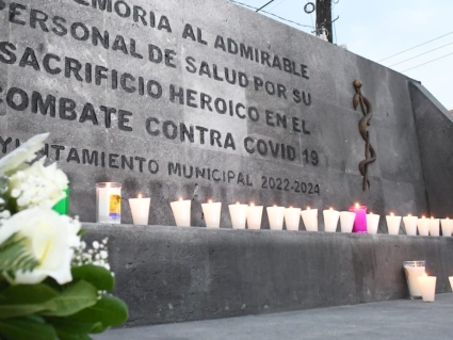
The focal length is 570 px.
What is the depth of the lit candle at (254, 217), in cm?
332.0
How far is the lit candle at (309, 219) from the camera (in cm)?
358.4
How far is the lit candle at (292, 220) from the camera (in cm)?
346.9
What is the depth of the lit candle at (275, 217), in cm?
335.2
